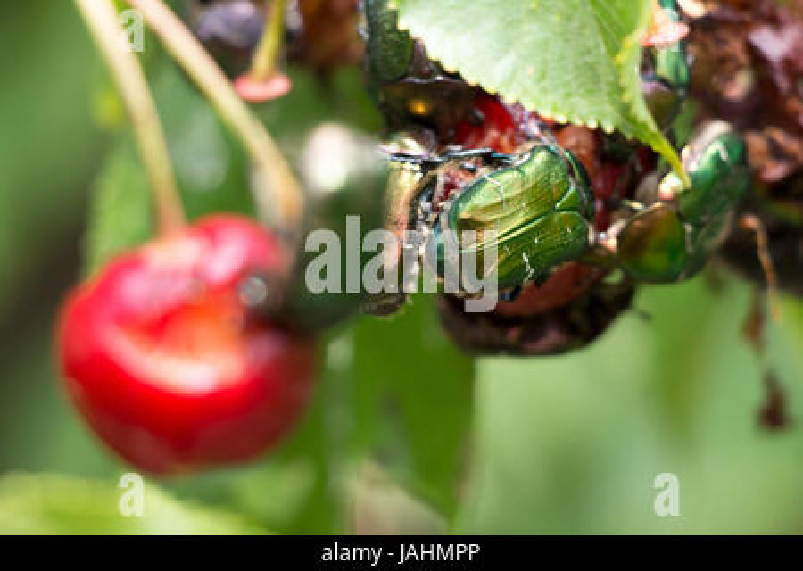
Prompt: I want the one farther from the camera, the metallic green beetle at 520,218 or the red cherry.
Response: The red cherry

Prompt: Determine the distance from the metallic green beetle at 520,218 to the red cherry at 184,352. Round it. Don't use digits.
Response: Four centimetres

Prompt: what depth is pixel 546,25 at
Round it. Don't use digits.
Response: Thirteen centimetres

Prompt: Pixel 514,8 — depth? Round it. Don't use digits.
Response: Thirteen centimetres

Prompt: What is the depth value of pixel 698,27? Round it. Don't use digits.
Response: Fourteen centimetres

